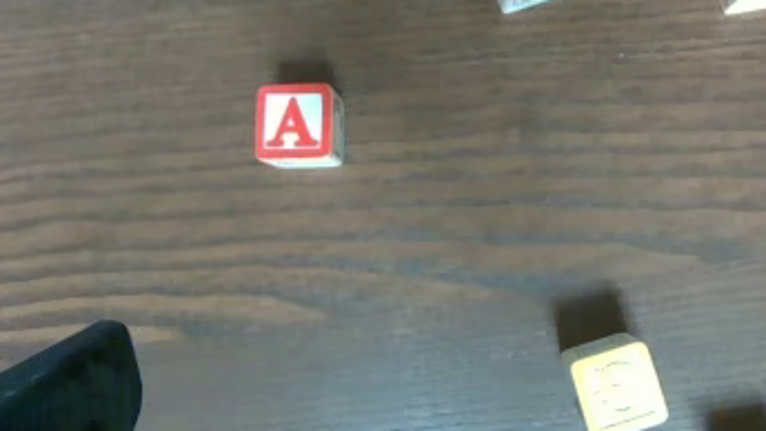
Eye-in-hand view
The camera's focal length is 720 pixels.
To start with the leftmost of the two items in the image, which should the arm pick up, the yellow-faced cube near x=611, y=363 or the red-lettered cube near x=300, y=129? the red-lettered cube
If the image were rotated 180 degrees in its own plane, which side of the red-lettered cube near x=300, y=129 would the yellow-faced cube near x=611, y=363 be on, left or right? left
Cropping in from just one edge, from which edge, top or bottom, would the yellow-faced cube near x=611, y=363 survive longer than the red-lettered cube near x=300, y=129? top
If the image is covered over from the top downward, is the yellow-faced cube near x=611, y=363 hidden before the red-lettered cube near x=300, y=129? no
